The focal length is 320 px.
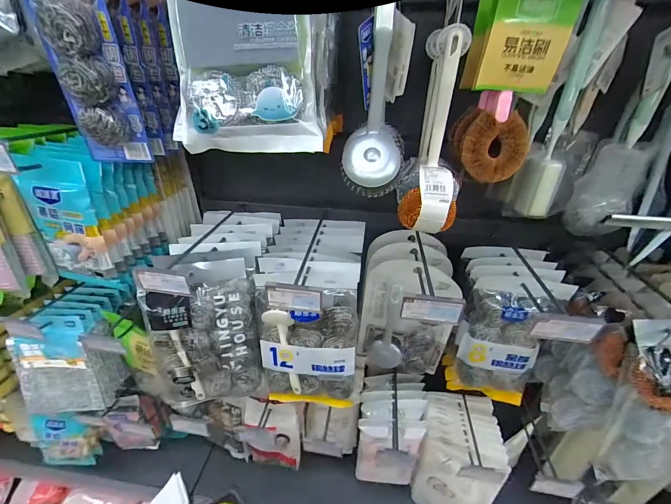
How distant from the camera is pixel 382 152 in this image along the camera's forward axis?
0.387m

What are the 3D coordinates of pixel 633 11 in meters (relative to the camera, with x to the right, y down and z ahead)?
(0.319, -0.256, 0.343)

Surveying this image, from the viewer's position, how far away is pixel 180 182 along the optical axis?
705mm

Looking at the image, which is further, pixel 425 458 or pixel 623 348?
pixel 425 458

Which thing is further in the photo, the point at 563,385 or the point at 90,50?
the point at 563,385

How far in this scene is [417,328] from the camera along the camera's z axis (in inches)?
25.54

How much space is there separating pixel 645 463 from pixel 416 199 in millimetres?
559

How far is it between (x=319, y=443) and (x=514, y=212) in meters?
0.559

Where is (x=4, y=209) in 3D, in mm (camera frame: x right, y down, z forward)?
(-539, -69, 525)

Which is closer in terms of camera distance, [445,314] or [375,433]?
[445,314]

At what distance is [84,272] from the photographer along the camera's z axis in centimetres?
55.3

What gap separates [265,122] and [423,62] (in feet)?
1.053

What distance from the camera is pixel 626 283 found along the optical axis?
576mm

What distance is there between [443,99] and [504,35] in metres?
0.085

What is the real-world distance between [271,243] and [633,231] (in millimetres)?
583

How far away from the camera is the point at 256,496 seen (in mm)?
959

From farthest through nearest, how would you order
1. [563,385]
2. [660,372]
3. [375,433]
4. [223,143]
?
[375,433]
[563,385]
[660,372]
[223,143]

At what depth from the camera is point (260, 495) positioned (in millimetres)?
961

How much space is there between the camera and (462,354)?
0.636 meters

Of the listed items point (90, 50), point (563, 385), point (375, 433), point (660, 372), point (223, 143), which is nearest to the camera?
point (223, 143)

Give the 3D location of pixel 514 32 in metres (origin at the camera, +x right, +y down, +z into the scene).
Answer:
(0.201, -0.245, 0.360)

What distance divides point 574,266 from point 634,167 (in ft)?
0.884

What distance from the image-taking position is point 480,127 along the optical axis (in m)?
0.417
